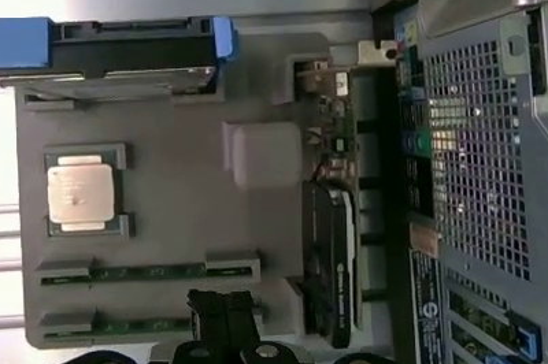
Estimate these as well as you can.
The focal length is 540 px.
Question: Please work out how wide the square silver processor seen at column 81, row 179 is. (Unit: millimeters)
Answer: 43 mm

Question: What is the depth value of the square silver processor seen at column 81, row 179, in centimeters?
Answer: 35.2 cm

